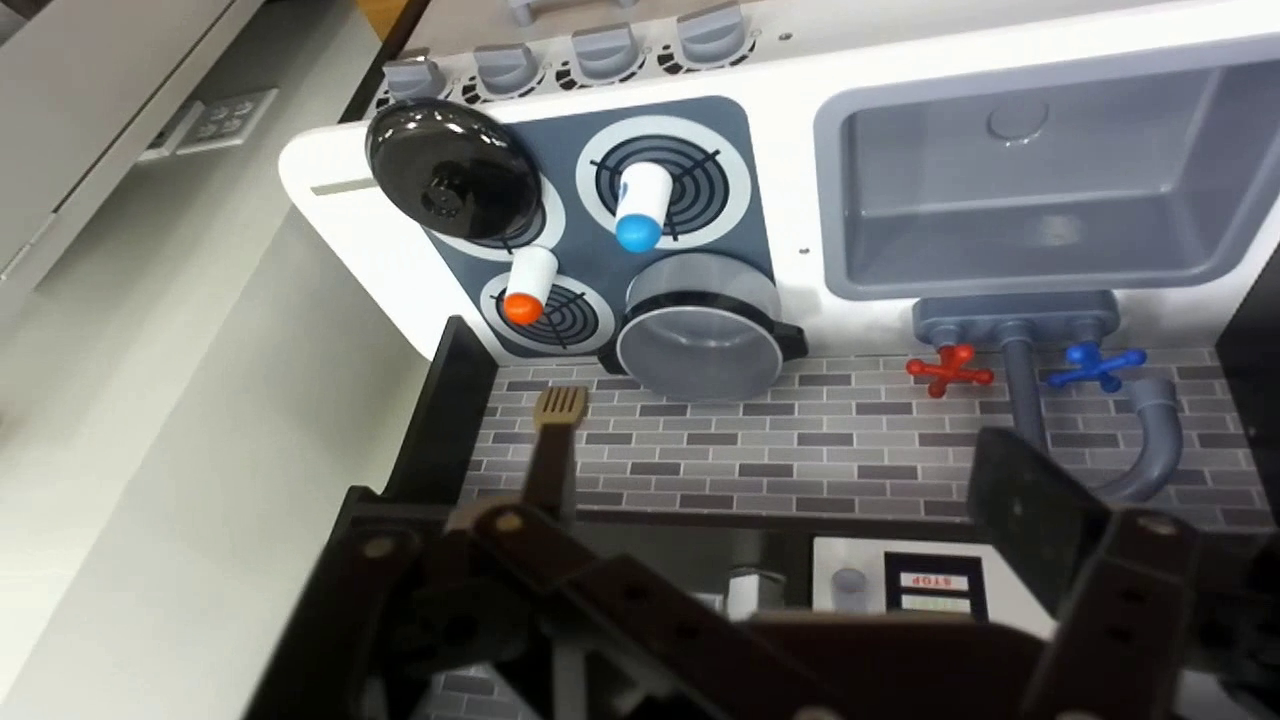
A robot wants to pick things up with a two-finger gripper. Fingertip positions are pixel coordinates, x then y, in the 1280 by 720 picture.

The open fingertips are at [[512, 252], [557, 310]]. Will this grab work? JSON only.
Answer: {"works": true}

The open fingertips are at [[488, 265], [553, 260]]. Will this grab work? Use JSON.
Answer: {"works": false, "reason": "slips"}

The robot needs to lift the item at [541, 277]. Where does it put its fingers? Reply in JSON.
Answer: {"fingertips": [[497, 272], [562, 293]]}

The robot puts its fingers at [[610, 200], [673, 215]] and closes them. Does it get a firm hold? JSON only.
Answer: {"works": true}

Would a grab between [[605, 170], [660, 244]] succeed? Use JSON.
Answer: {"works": true}

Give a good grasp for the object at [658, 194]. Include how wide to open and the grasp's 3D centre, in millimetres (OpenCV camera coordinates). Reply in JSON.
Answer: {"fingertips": [[604, 196], [681, 214]], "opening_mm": 52, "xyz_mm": [2, -103, 479]}

